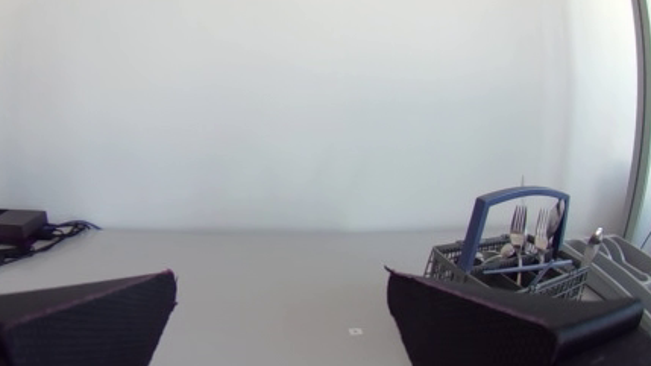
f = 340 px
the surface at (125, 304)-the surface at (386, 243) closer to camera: The surface at (125, 304).
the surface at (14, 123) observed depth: 0.607 m.
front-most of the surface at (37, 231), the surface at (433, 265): The surface at (433, 265).
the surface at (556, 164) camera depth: 0.930 m.
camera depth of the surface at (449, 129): 0.831 m.
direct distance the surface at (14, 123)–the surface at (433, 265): 0.994 m.
